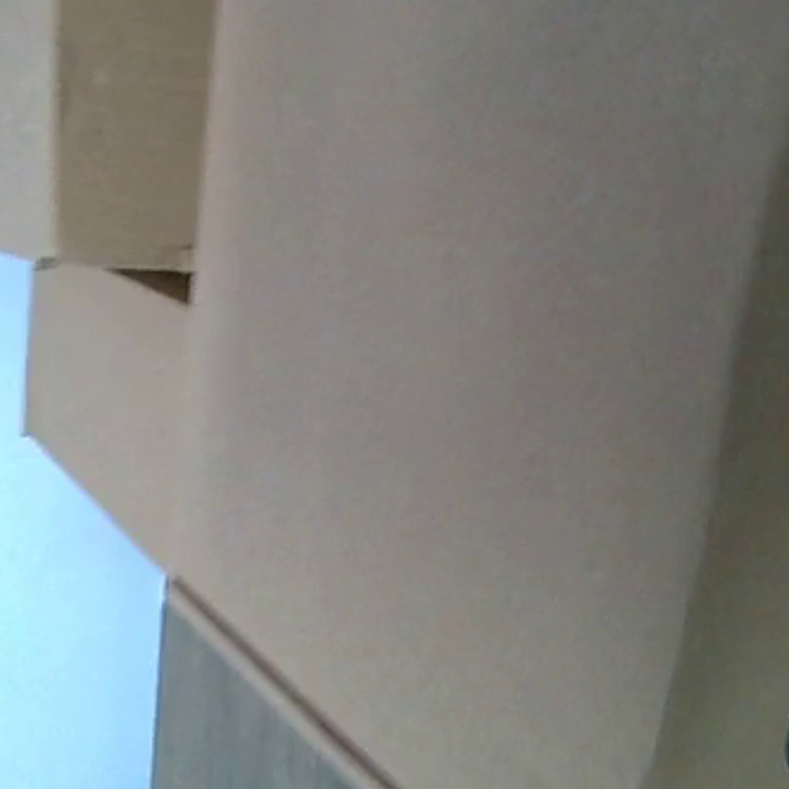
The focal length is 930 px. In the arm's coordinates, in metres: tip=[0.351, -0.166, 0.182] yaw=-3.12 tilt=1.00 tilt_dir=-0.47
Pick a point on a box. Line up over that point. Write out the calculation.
Box: at (55, 24)
Where the gripper would land: (631, 636)
Offset right in the picture ~ -0.135 m
Offset up in the picture ~ 0.110 m
Picture right, in the arm's axes = (cos(yaw), sin(yaw)) = (cos(-3.12), sin(-3.12)) = (-1.000, -0.022)
Picture up, in the arm's axes = (-sin(yaw), cos(yaw)) = (0.022, -1.000)
Move = offset right * picture right + offset up * picture up = -0.135 * (-1.000, -0.022) + 0.110 * (0.022, -1.000) = (0.137, -0.107) m
Goal = tip + move = (0.351, -0.166) + (0.137, -0.107) = (0.488, -0.273) m
Length of the move = sqrt(0.137**2 + (-0.107)**2) = 0.174 m
Lined up before the move (within 0.02 m)? 0.174 >= 0.02, so no
